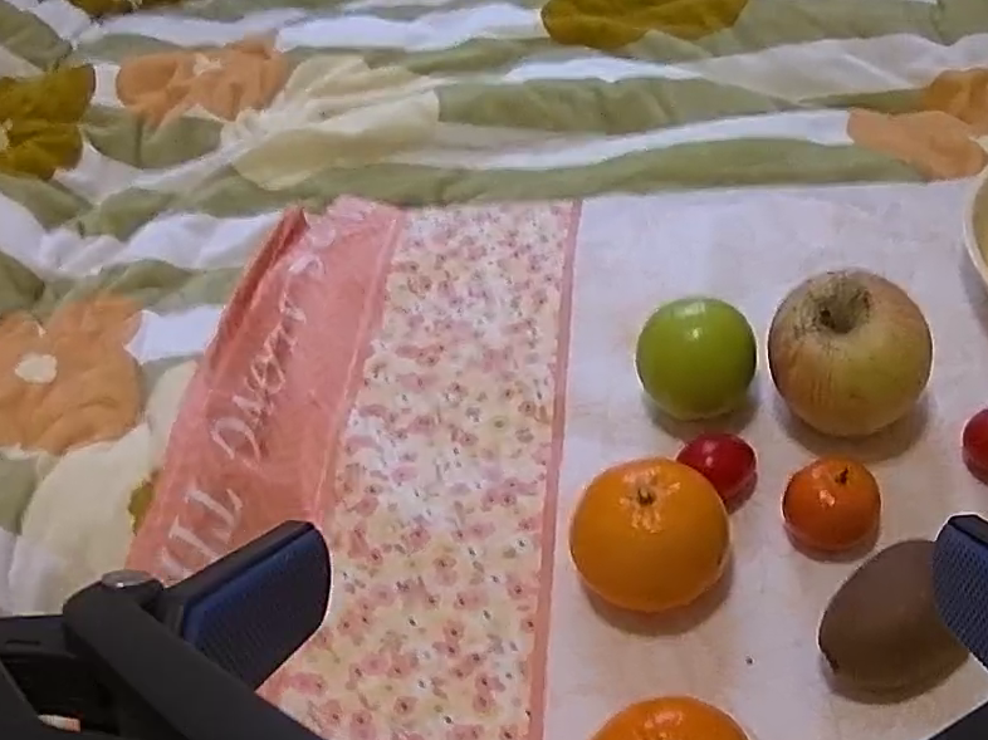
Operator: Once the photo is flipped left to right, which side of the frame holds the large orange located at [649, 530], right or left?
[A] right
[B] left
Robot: [B]
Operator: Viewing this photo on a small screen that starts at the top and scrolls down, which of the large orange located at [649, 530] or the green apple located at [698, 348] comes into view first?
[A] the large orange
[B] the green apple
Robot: [B]
